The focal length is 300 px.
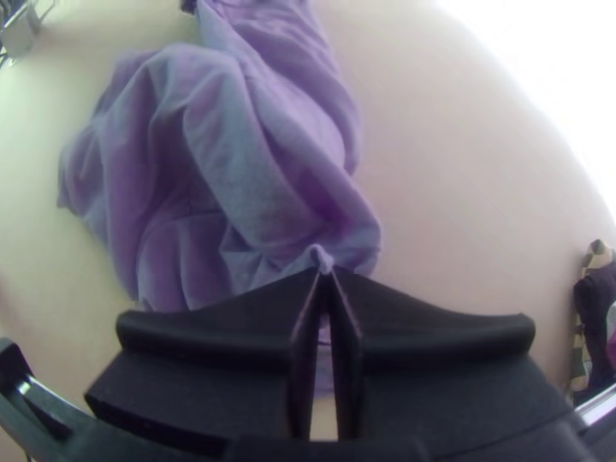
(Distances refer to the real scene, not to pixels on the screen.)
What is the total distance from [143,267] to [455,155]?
10.68 inches

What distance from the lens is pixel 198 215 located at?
173 millimetres

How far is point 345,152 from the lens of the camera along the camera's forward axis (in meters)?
0.184

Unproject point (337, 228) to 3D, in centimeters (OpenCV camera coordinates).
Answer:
(1.4, -0.1, 14.4)

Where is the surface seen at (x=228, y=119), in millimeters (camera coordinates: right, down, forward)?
(-40, -54, 134)

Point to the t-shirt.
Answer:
(198, 163)

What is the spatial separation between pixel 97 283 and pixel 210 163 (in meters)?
0.132

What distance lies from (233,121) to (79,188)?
0.132 m

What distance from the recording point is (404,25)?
0.996ft

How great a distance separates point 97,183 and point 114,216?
3.1 cm

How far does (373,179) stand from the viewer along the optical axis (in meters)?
0.223

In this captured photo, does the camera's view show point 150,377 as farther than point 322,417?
No

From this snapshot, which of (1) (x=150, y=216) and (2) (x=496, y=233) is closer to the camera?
(1) (x=150, y=216)

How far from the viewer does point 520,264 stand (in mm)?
221

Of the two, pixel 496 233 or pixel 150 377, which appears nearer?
pixel 150 377

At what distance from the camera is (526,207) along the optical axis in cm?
24.2

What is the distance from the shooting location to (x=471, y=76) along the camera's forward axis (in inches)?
11.46

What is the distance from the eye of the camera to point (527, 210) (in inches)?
9.48
